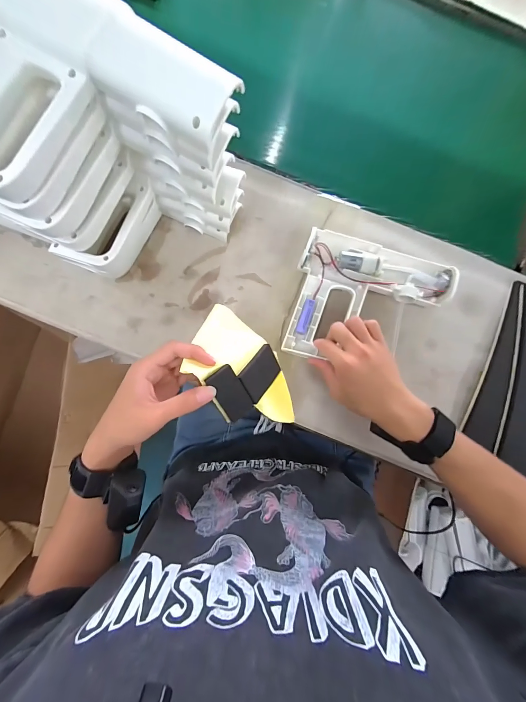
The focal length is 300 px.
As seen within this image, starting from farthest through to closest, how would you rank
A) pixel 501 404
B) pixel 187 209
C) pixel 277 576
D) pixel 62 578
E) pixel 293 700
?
pixel 501 404
pixel 187 209
pixel 62 578
pixel 277 576
pixel 293 700

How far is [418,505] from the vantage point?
864 millimetres

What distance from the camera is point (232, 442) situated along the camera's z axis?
0.544m

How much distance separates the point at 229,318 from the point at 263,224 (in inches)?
7.54

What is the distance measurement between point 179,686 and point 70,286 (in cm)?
45.6

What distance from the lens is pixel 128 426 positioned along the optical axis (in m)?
0.285

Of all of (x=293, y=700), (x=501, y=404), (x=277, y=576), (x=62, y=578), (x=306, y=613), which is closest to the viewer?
(x=293, y=700)

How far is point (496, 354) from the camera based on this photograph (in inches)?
17.80

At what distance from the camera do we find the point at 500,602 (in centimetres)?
29.3

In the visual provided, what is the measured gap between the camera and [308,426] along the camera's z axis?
0.439 metres

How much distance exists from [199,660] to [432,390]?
41.4 centimetres

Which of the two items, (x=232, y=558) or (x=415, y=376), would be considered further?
(x=415, y=376)

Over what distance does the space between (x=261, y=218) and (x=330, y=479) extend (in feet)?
1.320

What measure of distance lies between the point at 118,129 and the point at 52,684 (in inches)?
16.74

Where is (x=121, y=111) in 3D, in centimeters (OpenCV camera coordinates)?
(-12.6, -21.3, 25.4)

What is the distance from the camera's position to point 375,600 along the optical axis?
23.9cm

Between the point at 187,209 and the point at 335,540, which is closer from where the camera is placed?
the point at 335,540

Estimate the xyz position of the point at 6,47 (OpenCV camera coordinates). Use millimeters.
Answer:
(-201, -237, 218)

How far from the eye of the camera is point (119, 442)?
0.285m

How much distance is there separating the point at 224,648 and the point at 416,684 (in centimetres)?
11.9

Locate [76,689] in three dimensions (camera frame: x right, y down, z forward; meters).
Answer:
(-0.107, 0.193, 0.169)

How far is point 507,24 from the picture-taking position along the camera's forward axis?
522 millimetres

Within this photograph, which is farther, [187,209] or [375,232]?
[375,232]
